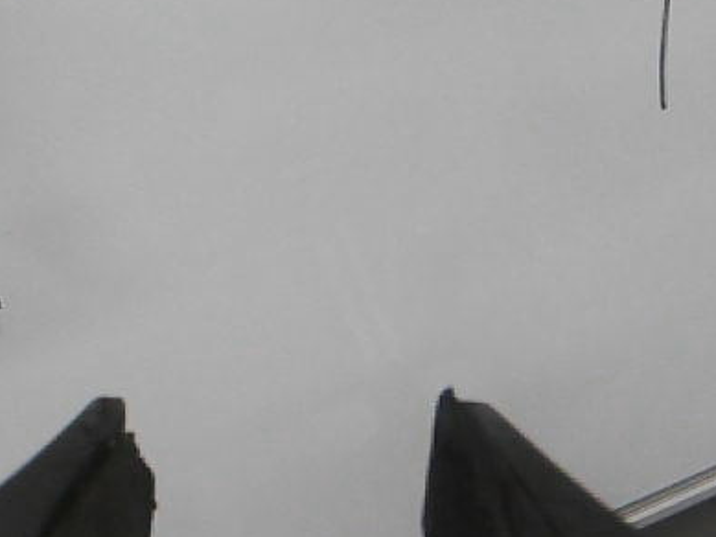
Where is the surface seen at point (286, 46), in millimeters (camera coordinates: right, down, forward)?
(-30, -92, 373)

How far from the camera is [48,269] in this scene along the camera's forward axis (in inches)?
14.18

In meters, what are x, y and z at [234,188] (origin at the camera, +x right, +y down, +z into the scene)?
(-0.052, -0.034, 0.381)

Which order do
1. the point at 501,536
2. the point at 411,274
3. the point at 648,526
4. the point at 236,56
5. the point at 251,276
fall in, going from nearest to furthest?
the point at 501,536
the point at 236,56
the point at 251,276
the point at 411,274
the point at 648,526

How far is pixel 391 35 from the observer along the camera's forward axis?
1.277ft

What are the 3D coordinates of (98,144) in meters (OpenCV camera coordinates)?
(-0.104, -0.050, 0.355)

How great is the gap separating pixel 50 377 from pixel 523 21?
0.852ft

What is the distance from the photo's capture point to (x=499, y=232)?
17.10 inches

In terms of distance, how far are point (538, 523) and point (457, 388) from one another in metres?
0.362

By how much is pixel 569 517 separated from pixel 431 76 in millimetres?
331

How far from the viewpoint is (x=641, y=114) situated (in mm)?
446

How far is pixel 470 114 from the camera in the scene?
16.28 inches

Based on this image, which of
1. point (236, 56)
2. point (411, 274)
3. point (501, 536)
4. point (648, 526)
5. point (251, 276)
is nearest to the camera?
point (501, 536)

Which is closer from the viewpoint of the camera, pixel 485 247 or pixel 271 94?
pixel 271 94

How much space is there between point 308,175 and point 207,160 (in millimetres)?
46

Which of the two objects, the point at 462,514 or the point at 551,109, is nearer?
the point at 462,514

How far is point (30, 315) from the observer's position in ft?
1.187

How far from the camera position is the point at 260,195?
38.6cm

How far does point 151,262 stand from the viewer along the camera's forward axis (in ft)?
1.232

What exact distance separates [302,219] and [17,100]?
12.8cm

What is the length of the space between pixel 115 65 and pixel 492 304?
0.210 metres

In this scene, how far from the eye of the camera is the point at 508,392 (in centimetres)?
46.0
